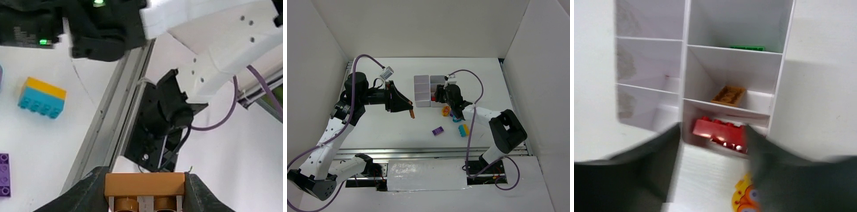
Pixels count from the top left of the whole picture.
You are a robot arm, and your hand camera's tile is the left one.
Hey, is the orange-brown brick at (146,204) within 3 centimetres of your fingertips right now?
yes
